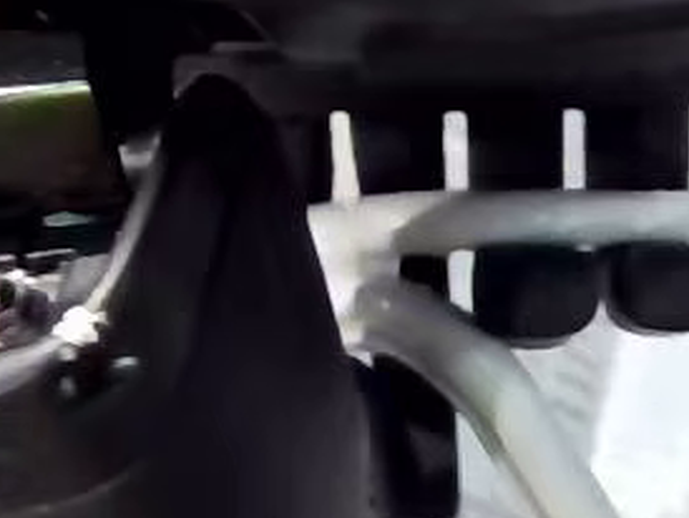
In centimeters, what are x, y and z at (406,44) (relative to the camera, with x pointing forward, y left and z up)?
(6.8, -0.6, 2.0)

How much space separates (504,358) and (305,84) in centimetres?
4.5

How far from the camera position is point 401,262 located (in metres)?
0.109

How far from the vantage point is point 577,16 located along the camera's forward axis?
0.061 metres

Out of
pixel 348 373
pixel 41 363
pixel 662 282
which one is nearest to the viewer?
pixel 41 363

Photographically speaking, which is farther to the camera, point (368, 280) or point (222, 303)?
point (368, 280)

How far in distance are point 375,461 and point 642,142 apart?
0.061 meters

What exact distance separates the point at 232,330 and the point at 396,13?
0.029 metres

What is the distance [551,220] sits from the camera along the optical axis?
0.109 m

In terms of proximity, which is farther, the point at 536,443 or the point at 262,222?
the point at 536,443

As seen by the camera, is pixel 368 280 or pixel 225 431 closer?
pixel 225 431

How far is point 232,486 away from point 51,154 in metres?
0.030

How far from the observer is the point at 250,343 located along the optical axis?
0.064 metres

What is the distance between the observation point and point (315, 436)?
0.073m

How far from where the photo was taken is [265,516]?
0.067 meters

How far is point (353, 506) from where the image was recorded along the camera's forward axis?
0.081 metres

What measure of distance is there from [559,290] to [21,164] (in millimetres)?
80

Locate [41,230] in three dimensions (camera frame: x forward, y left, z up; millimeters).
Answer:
(63, 25, 2)

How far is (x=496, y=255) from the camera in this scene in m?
0.113

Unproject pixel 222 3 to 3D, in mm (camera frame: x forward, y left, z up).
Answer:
(60, 10, 21)

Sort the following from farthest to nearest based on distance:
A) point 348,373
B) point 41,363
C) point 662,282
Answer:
point 662,282
point 348,373
point 41,363

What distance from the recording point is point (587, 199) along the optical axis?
11.0 cm
